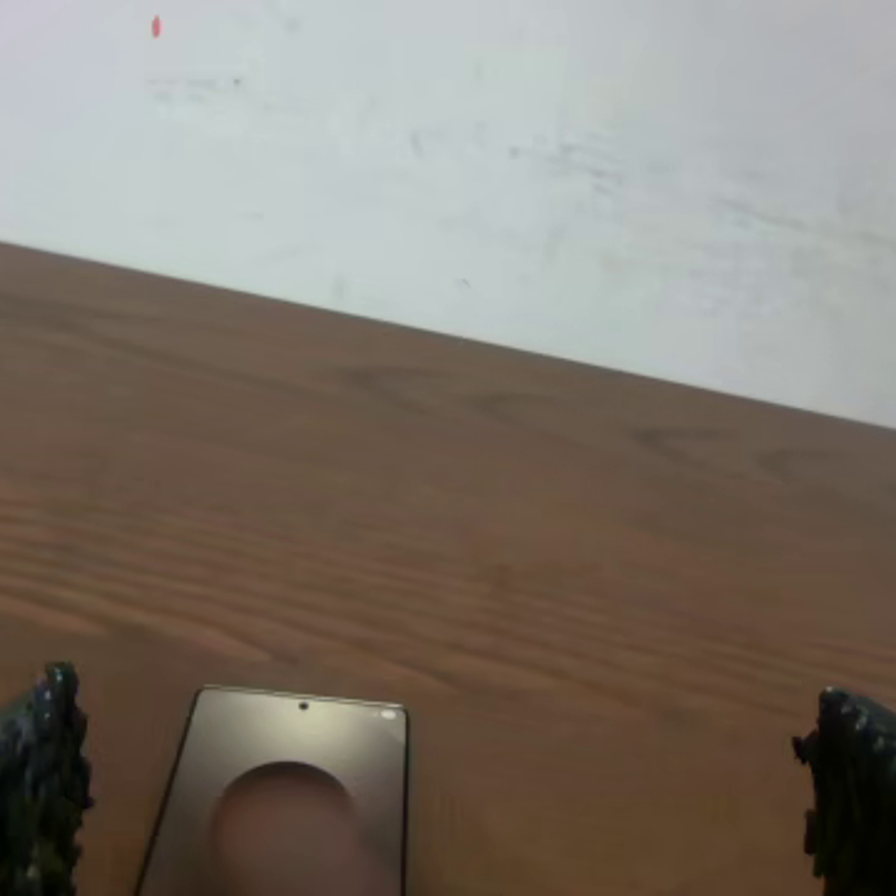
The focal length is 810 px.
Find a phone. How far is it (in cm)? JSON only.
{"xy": [282, 817], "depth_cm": 26.2}
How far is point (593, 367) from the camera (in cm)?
63.4
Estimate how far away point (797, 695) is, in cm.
36.8
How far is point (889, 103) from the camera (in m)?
0.55
